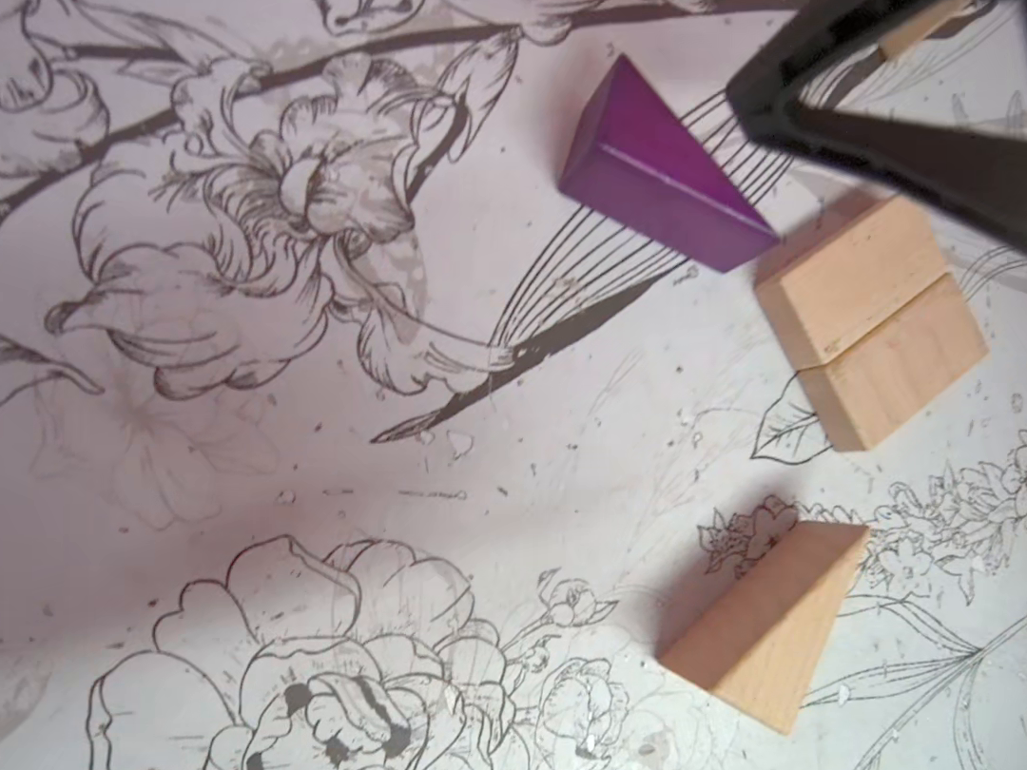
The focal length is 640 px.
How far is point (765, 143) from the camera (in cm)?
13.9
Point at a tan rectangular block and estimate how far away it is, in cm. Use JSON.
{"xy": [877, 385], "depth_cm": 20.1}
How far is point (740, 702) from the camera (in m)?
0.167
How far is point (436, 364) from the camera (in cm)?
18.0
